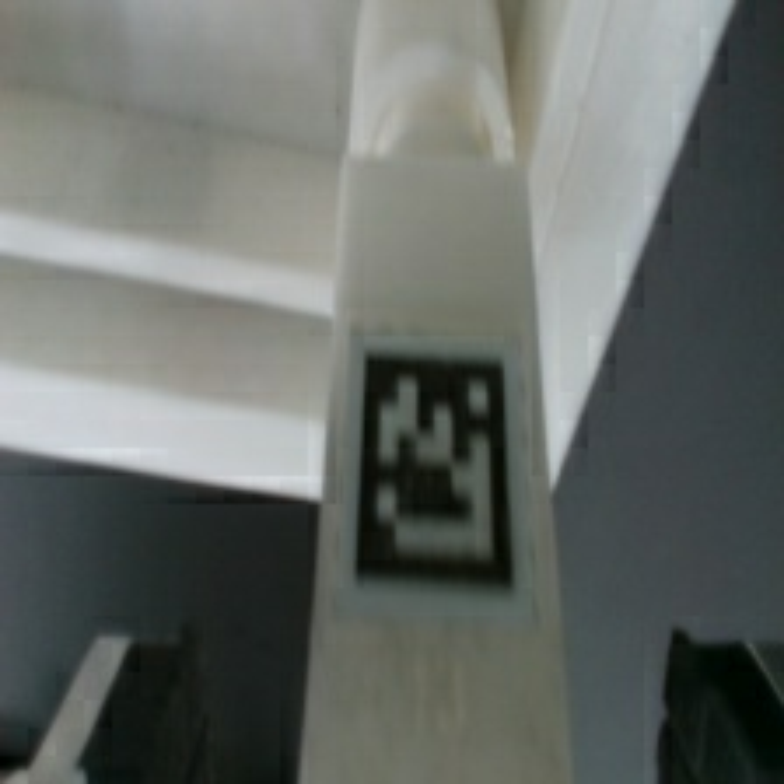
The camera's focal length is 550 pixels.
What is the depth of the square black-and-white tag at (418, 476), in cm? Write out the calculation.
Real size ≈ 2.4 cm
Opposite edges: (348, 476), (523, 476)
Size in pixels = 523 − 348 = 175 px
Distance from the camera = focal length × real size ÷ size in pixels = 550 × 2.4 ÷ 175 = 7.5 cm
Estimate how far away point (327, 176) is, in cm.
13.7
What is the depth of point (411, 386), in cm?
8.1
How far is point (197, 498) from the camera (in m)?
0.213
